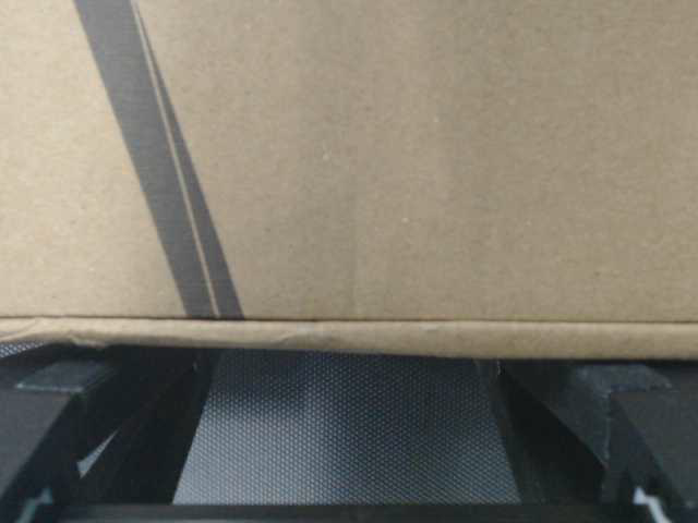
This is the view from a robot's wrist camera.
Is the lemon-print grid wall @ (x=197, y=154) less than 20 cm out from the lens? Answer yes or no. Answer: Not in this picture
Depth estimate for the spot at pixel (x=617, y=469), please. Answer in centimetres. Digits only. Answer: 8.7
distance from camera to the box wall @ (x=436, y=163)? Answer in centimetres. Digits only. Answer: 8.2
